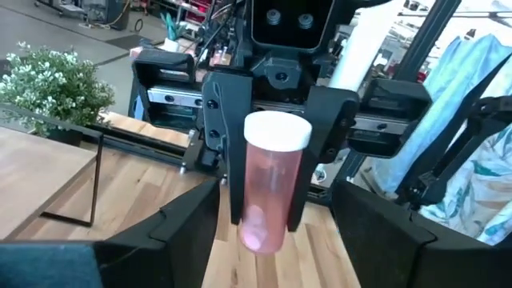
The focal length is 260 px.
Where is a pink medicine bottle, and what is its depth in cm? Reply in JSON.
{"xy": [276, 130], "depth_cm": 10.6}
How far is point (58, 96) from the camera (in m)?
0.46
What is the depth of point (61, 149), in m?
0.35
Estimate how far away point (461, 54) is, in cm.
234.7
